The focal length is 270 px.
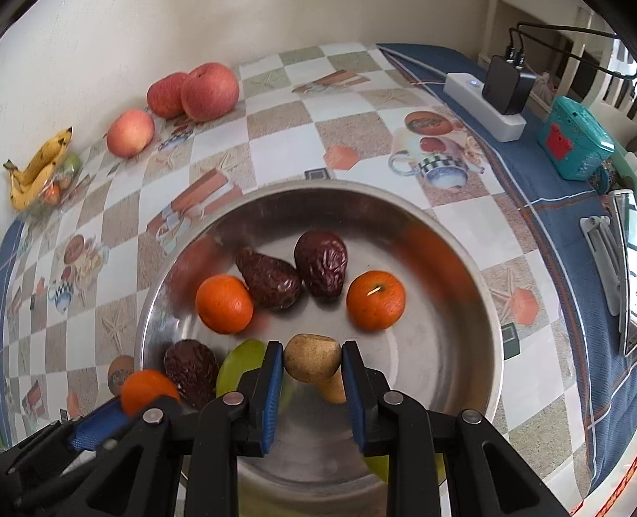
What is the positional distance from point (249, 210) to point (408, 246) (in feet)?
0.38

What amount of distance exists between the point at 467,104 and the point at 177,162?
0.36m

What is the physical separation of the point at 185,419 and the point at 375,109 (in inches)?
11.84

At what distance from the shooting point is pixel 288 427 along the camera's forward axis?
0.15 meters

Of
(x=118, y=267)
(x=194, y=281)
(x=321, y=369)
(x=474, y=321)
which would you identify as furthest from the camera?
(x=118, y=267)

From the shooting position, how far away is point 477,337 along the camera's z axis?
0.14 m

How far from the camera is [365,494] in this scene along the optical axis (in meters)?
0.12

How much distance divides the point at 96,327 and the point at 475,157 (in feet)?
1.38

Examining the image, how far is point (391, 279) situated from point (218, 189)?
0.17 meters

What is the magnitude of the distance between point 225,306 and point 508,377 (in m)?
0.21

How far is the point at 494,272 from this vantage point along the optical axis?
0.575ft

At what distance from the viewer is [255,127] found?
0.850 feet

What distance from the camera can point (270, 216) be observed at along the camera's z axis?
0.19m

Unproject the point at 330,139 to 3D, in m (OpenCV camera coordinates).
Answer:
(0.012, -0.116, 0.238)

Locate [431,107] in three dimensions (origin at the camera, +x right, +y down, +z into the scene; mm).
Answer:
(128, -174, 245)

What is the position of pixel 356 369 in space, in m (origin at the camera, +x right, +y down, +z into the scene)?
(0.015, 0.044, 0.097)

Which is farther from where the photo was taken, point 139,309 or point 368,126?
point 368,126

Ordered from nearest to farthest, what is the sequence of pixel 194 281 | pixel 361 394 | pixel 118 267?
pixel 361 394 < pixel 194 281 < pixel 118 267

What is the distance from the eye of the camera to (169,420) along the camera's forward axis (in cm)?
6.1

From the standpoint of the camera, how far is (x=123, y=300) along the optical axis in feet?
0.66

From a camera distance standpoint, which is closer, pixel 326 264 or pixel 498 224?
pixel 326 264

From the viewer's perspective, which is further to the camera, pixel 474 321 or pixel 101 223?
pixel 101 223

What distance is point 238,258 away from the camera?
0.606ft
